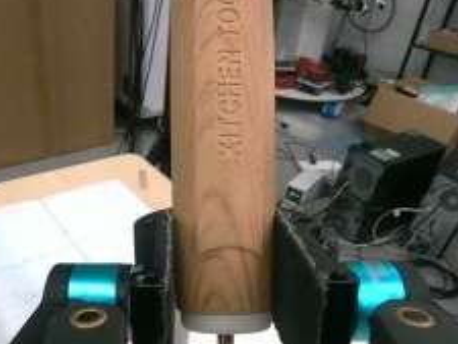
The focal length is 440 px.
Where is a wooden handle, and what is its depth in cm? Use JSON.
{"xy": [222, 133], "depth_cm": 9.2}
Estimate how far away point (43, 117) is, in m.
2.001
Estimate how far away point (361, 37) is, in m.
3.252
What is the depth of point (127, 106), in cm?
237.2
